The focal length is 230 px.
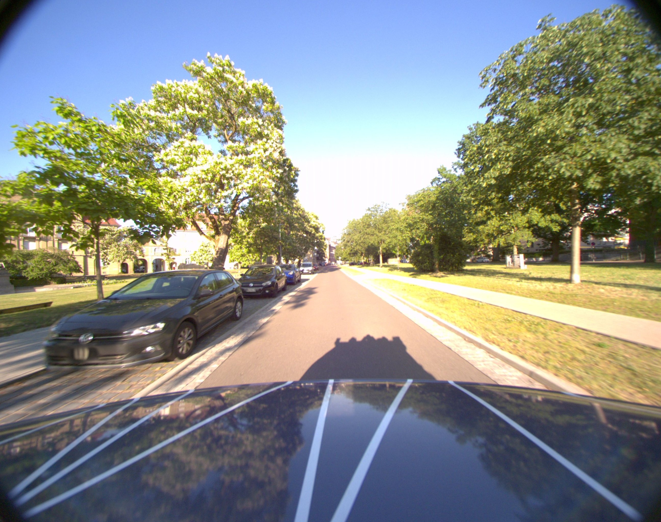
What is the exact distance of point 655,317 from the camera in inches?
196

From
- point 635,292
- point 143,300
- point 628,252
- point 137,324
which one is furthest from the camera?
point 628,252

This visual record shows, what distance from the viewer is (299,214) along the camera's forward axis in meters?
40.1

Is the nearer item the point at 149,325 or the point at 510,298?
the point at 149,325

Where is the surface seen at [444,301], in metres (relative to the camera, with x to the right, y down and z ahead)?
(3.90, 1.32, 8.05)

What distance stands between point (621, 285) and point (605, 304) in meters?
5.29

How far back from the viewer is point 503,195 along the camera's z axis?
9.59 meters

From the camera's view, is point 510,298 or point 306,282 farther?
point 306,282

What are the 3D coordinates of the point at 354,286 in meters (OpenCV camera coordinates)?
(1.43, 1.49, 14.94)

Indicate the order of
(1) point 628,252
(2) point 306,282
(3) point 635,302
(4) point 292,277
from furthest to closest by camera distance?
1. (1) point 628,252
2. (2) point 306,282
3. (4) point 292,277
4. (3) point 635,302

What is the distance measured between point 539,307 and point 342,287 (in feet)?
30.6

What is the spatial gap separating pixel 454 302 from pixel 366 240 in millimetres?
28439

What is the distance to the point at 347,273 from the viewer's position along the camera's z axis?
105 feet

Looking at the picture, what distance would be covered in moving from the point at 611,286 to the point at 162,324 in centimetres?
1479

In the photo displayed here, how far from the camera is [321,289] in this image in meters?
13.7

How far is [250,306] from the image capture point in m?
8.92

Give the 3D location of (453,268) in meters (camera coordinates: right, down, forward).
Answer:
(10.43, 0.40, 19.84)

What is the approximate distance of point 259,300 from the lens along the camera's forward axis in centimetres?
1032

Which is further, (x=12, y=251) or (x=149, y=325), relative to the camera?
(x=12, y=251)

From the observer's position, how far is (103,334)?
10.4ft

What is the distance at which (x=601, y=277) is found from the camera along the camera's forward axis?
39.8 ft

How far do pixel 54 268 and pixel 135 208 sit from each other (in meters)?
46.6

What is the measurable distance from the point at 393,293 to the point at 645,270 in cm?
1702
